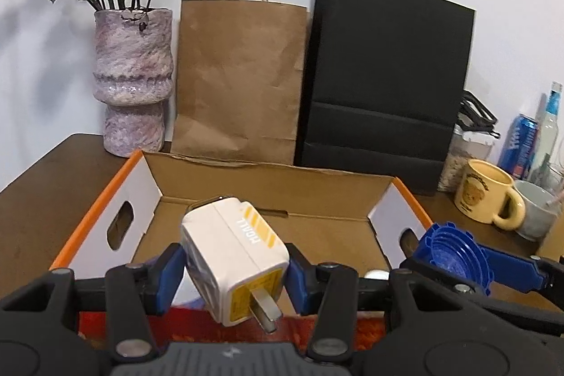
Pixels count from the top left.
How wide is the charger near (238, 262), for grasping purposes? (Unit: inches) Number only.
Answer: 1.6
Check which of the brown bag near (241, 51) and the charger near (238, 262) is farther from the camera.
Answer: brown bag
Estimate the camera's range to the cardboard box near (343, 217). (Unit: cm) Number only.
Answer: 42.3
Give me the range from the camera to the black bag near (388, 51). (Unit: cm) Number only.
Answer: 43.3
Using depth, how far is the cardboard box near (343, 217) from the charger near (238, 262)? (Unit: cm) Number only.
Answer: 33.4
